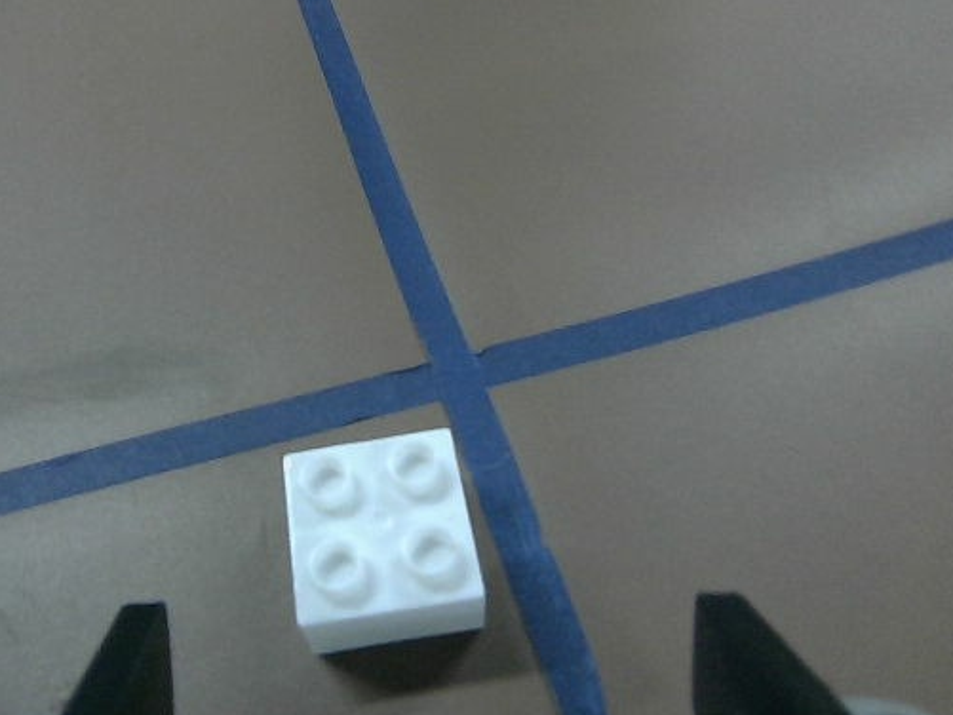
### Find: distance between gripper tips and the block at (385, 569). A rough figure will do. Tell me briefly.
Distance is 2 cm.

